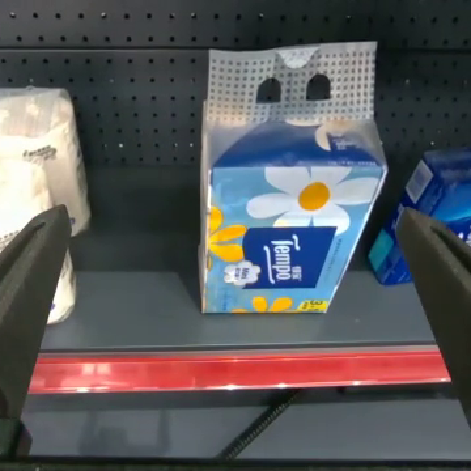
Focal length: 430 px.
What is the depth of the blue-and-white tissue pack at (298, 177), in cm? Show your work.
Physical size ~ 13.7 cm
Edge pixels: (202, 177), (383, 177)
Size in the image = 383 - 202 = 181 px
Distance = focal length * physical size / size in the image = 430 * 13.7 / 181 = 32.5 cm
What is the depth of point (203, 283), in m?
0.418
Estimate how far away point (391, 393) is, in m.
0.815
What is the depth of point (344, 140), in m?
0.331
